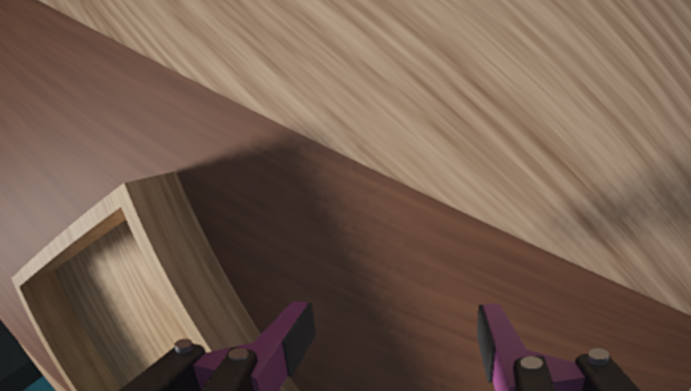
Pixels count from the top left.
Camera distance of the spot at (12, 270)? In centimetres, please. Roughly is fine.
22 cm
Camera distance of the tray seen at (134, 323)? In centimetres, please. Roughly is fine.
19 cm
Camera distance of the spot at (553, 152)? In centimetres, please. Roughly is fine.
13 cm
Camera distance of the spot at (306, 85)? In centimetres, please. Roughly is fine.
14 cm
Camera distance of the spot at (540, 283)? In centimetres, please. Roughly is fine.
14 cm
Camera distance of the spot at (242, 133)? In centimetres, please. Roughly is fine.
15 cm
